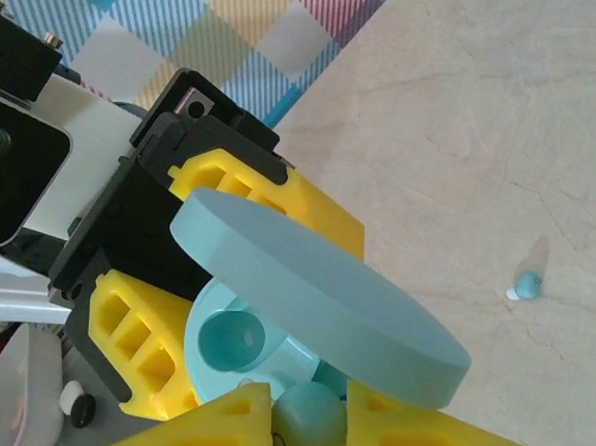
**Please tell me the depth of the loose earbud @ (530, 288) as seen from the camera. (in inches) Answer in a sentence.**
Its depth is about 13.9 inches.

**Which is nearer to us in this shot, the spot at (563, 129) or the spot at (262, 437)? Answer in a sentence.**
It's the spot at (262, 437).

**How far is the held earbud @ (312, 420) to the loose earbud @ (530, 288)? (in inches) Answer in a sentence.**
My estimate is 12.8 inches.

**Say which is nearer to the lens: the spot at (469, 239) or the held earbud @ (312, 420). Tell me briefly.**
The held earbud @ (312, 420).

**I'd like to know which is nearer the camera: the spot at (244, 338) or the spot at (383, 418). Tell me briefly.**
Going with the spot at (383, 418).

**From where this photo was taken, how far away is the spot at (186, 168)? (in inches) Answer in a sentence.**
The depth is 5.3 inches.

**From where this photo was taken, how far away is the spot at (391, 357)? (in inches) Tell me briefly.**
Approximately 2.4 inches.

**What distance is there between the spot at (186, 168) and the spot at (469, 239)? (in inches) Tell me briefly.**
Approximately 13.2 inches.

